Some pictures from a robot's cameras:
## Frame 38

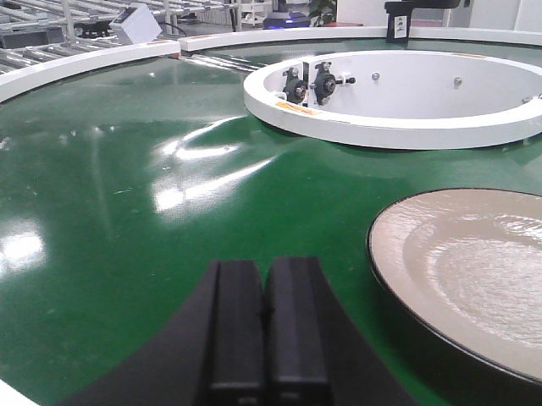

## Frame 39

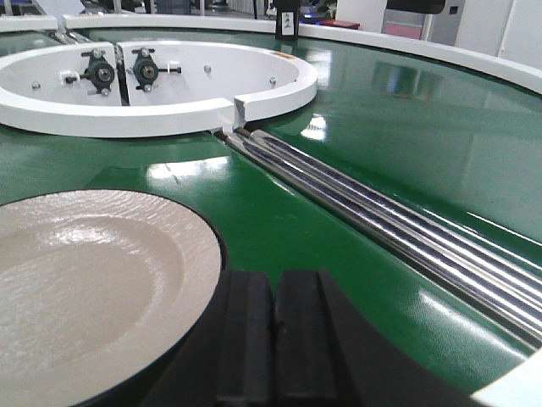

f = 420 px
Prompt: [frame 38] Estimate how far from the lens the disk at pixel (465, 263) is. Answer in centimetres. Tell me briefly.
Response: Approximately 33.2cm.

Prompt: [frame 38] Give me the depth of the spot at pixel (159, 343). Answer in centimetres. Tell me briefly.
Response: The depth is 8.2cm.

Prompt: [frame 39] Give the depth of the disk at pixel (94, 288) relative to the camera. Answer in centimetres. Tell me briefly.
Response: It's 29.3cm away.

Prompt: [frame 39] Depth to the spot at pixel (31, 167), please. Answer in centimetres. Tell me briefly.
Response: Close to 50.6cm.

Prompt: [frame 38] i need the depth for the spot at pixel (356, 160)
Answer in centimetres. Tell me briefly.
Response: It's 55.2cm away.

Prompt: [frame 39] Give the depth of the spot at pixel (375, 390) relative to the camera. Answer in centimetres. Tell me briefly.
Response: 6.8cm from the camera.

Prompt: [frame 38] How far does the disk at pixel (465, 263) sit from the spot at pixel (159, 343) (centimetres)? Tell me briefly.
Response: roughly 31.0cm

